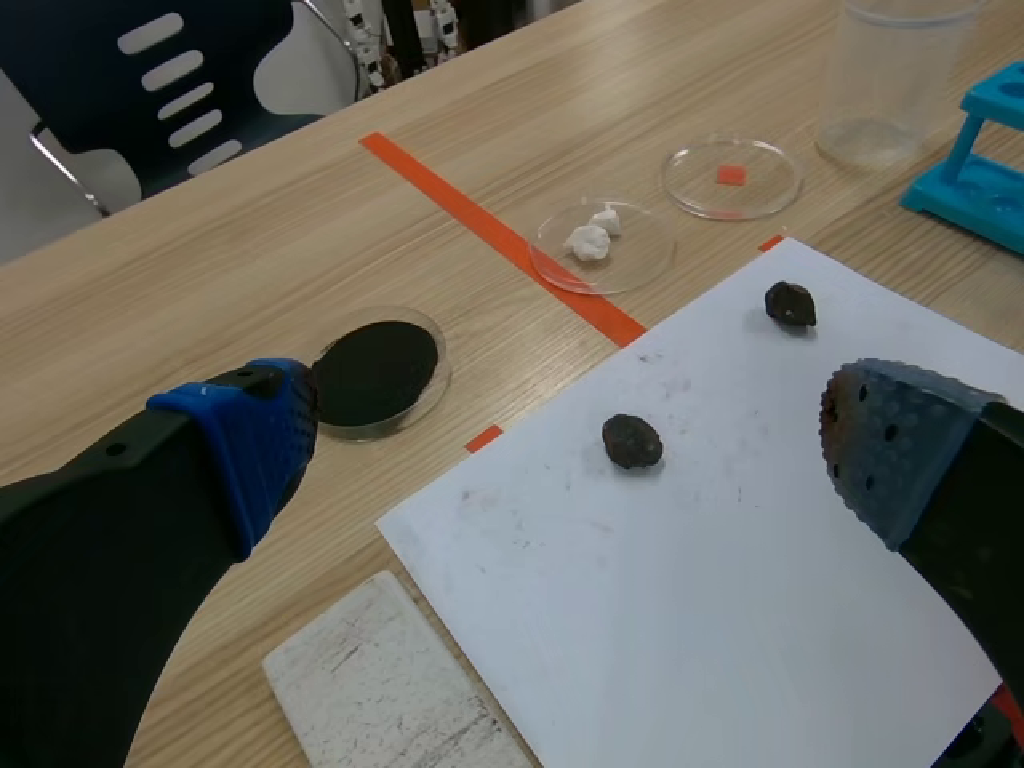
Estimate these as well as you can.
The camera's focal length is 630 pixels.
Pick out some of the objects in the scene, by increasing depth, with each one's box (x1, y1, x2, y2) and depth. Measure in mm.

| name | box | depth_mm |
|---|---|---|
| white paper sheet | [379, 240, 1024, 768] | 271 |
| black rock | [602, 414, 664, 469] | 294 |
| black rock | [765, 282, 816, 328] | 337 |
| black powder | [312, 320, 438, 427] | 358 |
| clear petri dish | [312, 307, 451, 442] | 359 |
| blue test tube rack | [902, 61, 1024, 256] | 375 |
| clear plastic cup | [818, 0, 984, 166] | 375 |
| white crumpled piece | [565, 224, 610, 262] | 393 |
| clear petri dish | [531, 198, 675, 294] | 402 |
| white crumpled piece | [590, 203, 622, 238] | 406 |
| clear petri dish | [662, 136, 803, 221] | 439 |
| dark blue chair | [0, 0, 318, 216] | 1058 |

